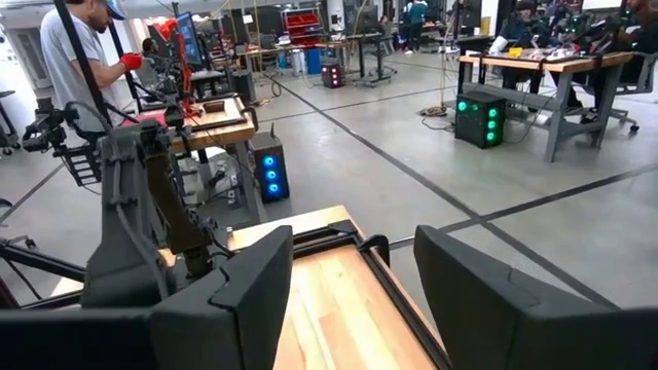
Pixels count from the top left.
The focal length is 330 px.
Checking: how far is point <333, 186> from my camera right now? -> 2.974 metres
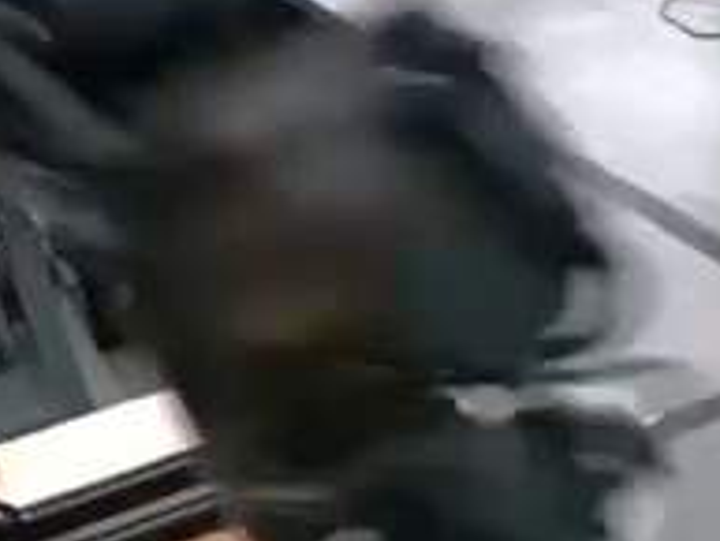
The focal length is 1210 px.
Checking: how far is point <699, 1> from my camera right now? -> 4.384 metres
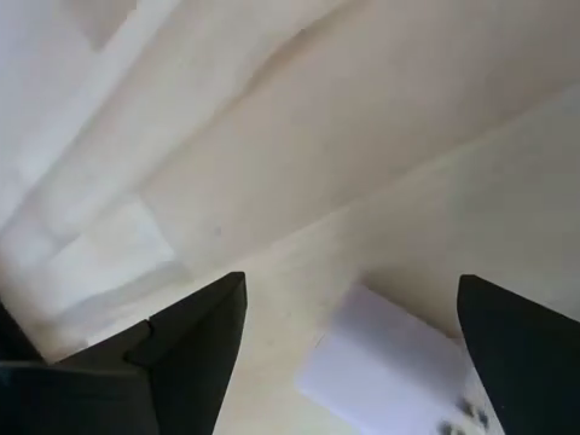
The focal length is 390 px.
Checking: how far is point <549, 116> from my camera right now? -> 0.094 metres
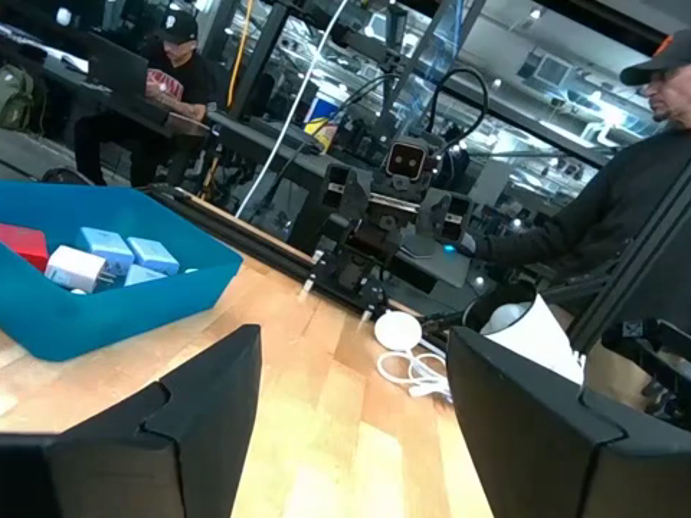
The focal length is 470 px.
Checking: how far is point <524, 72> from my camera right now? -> 3.785 metres
